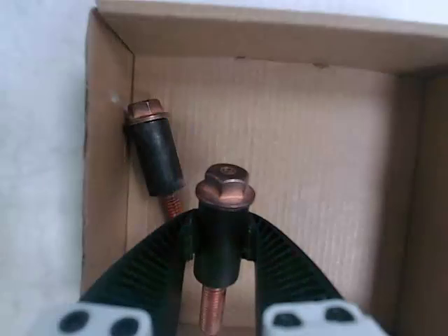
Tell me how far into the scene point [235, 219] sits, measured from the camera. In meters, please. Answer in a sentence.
The estimated depth of point [235, 219] from the camera is 0.118 meters.
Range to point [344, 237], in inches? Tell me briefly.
Looking through the camera, point [344, 237] is about 6.9 inches away.
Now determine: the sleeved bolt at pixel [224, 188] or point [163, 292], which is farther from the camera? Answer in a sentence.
Of the sleeved bolt at pixel [224, 188] and point [163, 292], the one with the larger depth is the sleeved bolt at pixel [224, 188].
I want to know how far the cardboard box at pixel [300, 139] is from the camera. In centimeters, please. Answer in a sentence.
The cardboard box at pixel [300, 139] lies at roughly 16.7 centimeters from the camera.
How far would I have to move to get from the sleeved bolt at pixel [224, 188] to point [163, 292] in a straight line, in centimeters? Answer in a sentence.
Between the sleeved bolt at pixel [224, 188] and point [163, 292], the distance is 4.2 centimeters.
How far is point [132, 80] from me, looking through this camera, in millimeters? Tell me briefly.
The distance between the lens and point [132, 80] is 158 millimeters.
